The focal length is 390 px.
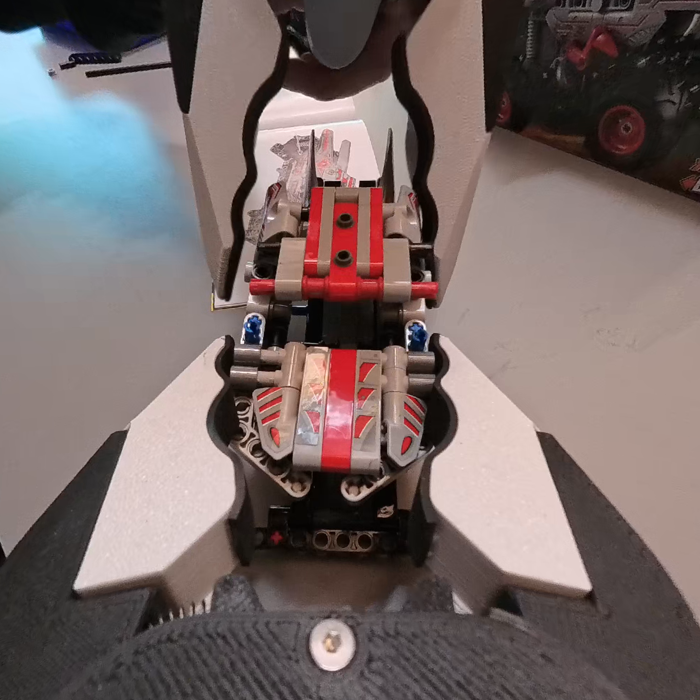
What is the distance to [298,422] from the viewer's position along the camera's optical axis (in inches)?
4.25

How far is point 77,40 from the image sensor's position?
478 mm

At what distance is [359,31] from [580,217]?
0.205 m

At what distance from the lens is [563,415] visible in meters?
0.191

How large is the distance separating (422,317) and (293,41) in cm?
47.9

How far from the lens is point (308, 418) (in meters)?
0.108

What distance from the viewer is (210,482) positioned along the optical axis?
0.241 feet

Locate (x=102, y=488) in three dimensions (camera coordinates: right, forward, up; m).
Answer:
(-0.048, 0.071, -0.027)

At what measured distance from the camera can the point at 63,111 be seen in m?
0.373

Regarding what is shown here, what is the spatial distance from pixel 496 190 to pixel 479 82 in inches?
7.08

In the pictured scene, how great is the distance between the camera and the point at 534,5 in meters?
0.295

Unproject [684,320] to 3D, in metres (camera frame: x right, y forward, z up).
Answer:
(0.185, 0.228, 0.015)

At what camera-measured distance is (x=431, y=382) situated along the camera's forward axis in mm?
116

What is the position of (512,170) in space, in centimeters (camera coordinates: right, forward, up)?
(12.4, 31.8, 13.7)

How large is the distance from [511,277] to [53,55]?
56.9 cm

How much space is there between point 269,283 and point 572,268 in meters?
0.213

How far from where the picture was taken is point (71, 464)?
0.555 feet
